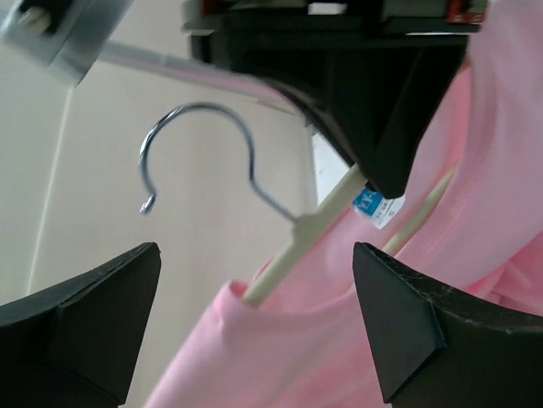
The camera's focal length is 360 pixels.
From the camera's point of view, is the surface at 393,40 more than 20 centimetres away? True or false? false
How do the surface at 209,286 and the surface at 313,172 compare, which is closer to the camera? It looks like the surface at 209,286 is nearer.
Does the surface at 352,145 appear deeper in the image than the surface at 388,258? True or false? true
Say the depth of the surface at 395,323. Depth: 10.1 centimetres.
